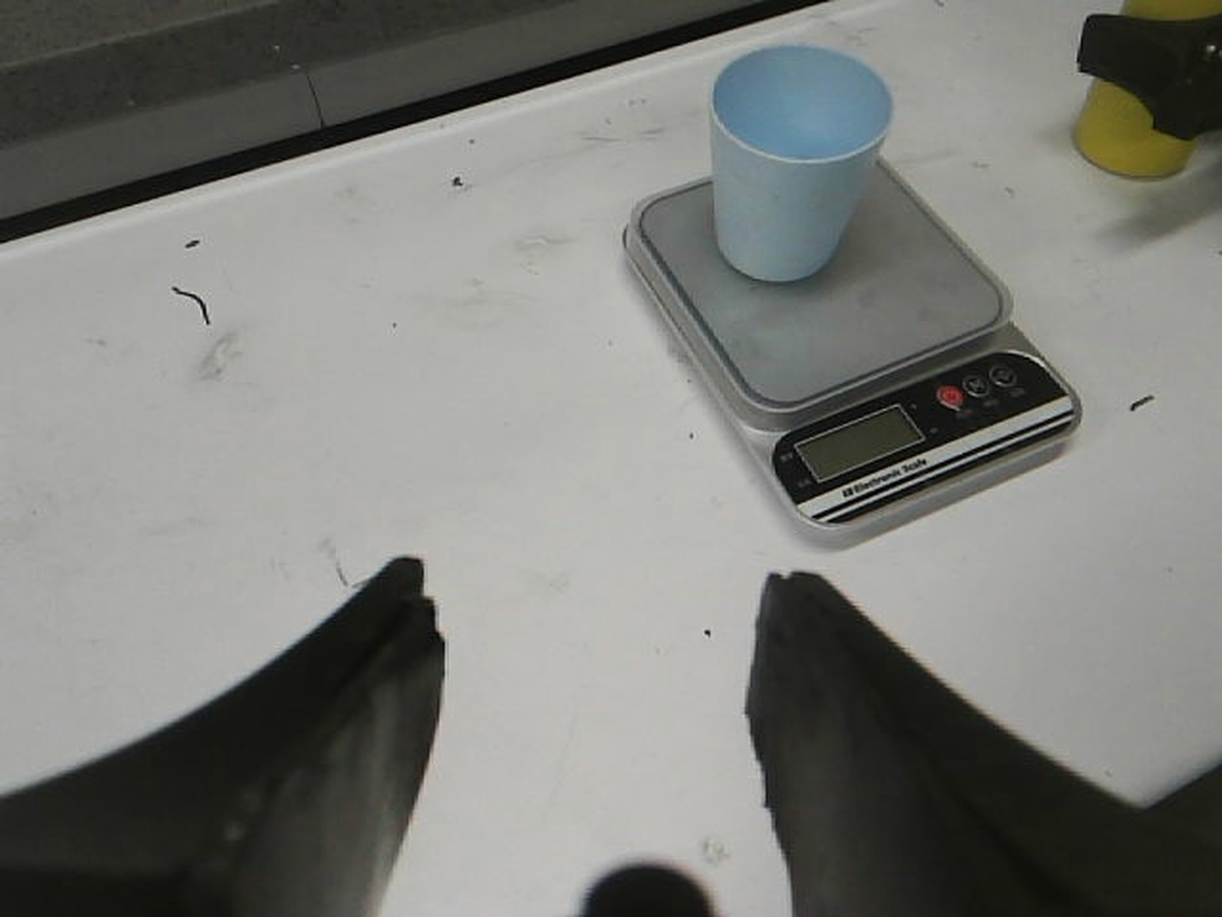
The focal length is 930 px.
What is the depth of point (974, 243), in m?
0.509
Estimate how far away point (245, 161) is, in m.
0.548
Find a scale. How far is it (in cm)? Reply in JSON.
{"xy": [884, 390], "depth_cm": 42.4}
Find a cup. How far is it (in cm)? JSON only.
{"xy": [799, 109], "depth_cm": 42.1}
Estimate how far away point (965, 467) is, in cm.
40.6
